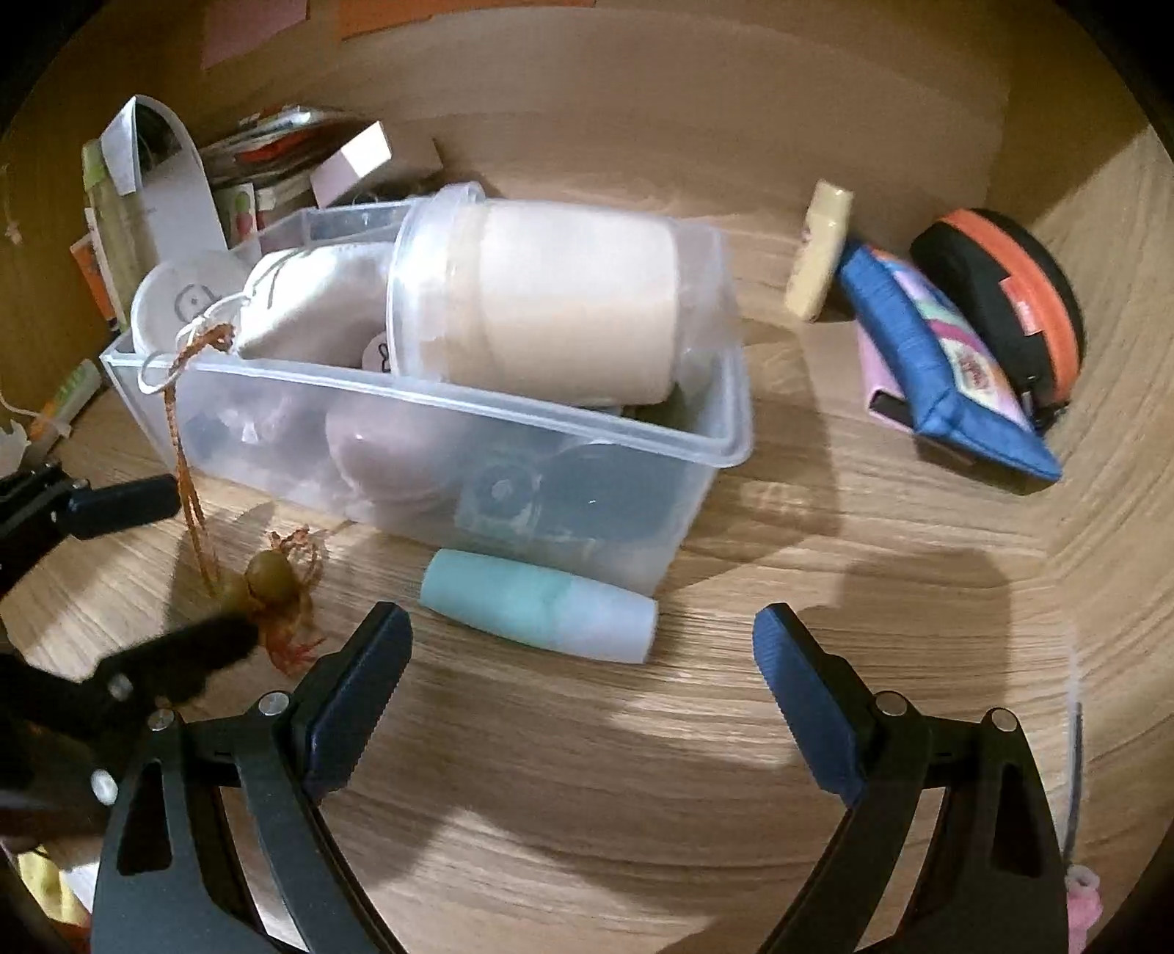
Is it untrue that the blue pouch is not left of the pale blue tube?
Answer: no
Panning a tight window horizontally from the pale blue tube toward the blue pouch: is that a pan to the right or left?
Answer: right
